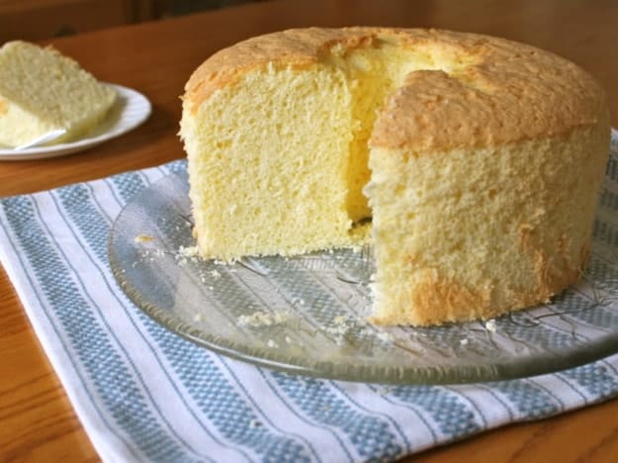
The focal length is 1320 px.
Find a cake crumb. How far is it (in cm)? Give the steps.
Pixel: (262, 319)
Edges: (238, 321), (287, 318)
Apparent size = sqrt((287 - 238)^2 + (321 - 318)^2) = 49 px
Actual size: about 2.3 cm
Depth = focal length * actual size / apparent size = 1320 * 2.3 / 49 = 62.0 cm
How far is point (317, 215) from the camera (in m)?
0.73
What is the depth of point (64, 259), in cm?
71.0
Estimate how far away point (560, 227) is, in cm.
64.0
